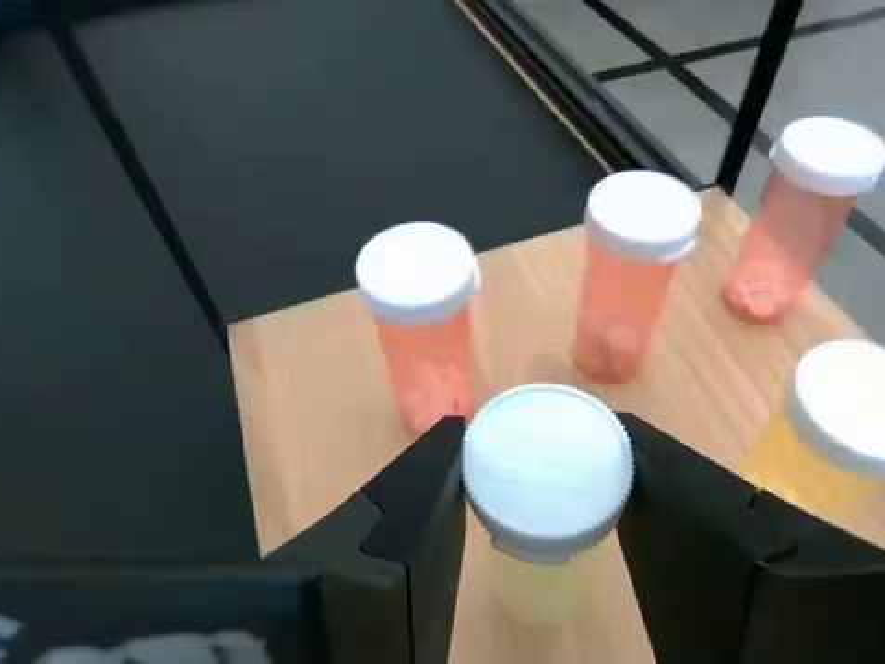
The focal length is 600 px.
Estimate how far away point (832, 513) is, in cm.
12.6
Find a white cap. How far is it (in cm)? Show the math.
Position in the image: (544, 450)
Endpoints: (548, 384), (548, 563)
Span in pixels = 563 − 384 = 179 px
Physical span ≈ 2.8 cm
Depth = focal length × physical span / span in pixels = 600 × 2.8 / 179 = 9.4 cm
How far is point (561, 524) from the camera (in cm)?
8.6
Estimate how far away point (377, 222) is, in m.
0.30
